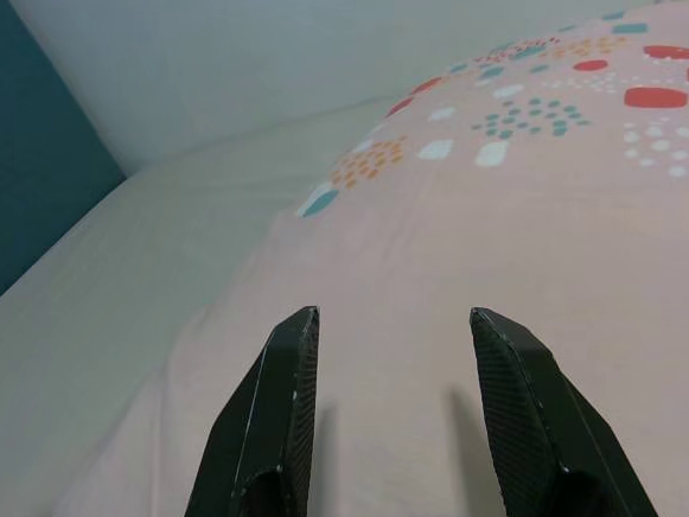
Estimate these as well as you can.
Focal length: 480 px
The camera depth at point (651, 320) is 157 millimeters.
A string stretched from point (663, 376) to point (153, 203) would measure 874 millimeters.
As the crow flies, point (608, 299) to point (543, 489) is 119 millimeters.
Point (389, 157) lies at a distance from point (34, 85) of about 889 millimeters.
Of point (34, 85) and point (543, 489), the shallower in depth is point (543, 489).
